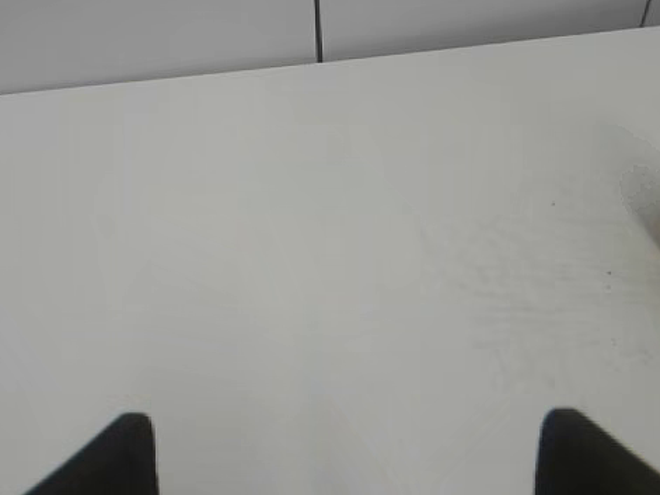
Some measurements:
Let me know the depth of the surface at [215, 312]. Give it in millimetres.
463

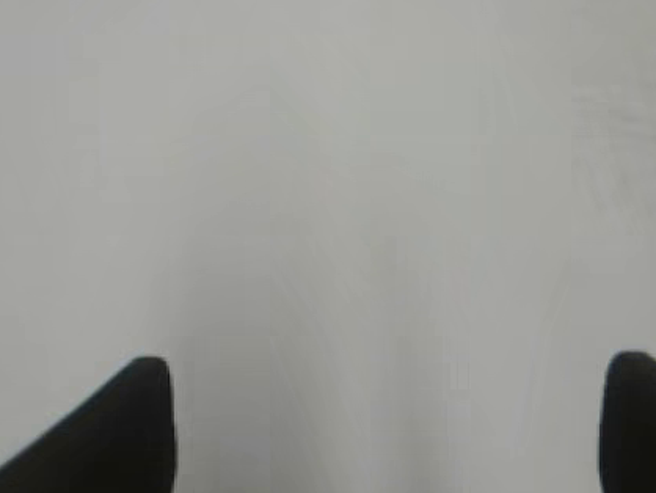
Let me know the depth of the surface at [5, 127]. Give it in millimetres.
462

